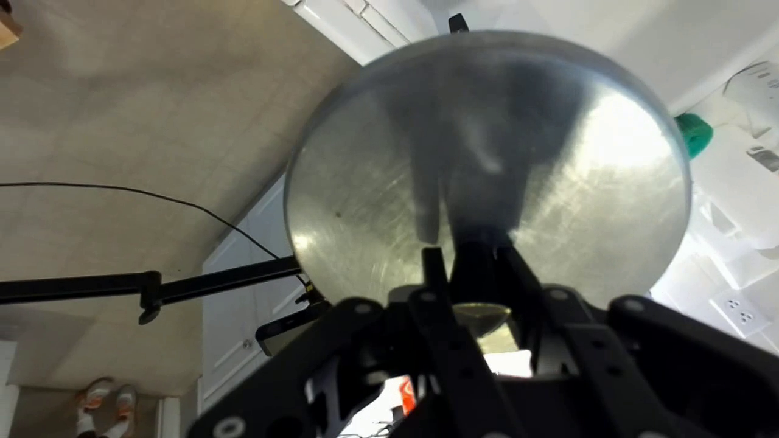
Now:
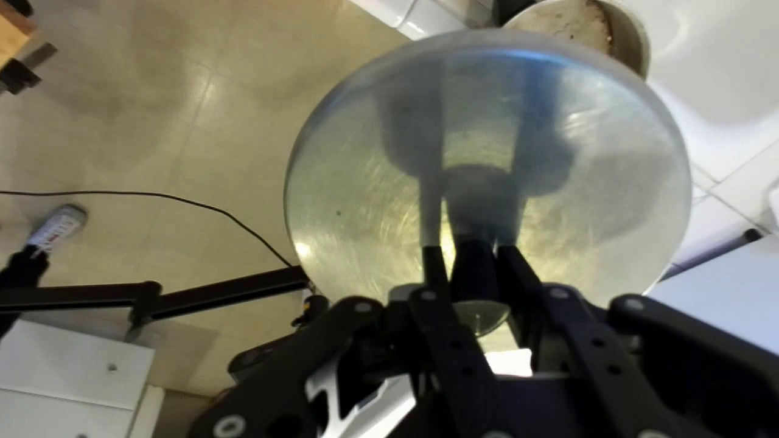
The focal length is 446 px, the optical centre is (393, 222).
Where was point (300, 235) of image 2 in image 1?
moved
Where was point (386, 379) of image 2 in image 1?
on the gripper
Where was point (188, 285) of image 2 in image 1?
[65, 271]
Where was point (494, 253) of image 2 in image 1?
moved
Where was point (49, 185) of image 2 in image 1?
out of view
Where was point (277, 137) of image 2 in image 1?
[181, 119]
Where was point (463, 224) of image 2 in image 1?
moved
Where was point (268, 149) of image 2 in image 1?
[170, 131]
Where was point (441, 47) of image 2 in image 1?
moved
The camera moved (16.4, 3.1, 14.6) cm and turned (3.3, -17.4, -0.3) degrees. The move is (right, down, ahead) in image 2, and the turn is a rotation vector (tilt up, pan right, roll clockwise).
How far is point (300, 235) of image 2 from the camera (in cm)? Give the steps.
Match in image 1: it moved, so can't triangulate
Estimated depth: about 17.3 cm
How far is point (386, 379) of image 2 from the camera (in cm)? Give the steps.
Match in image 1: it moves with the camera, so can't triangulate
Estimated depth: about 12.4 cm
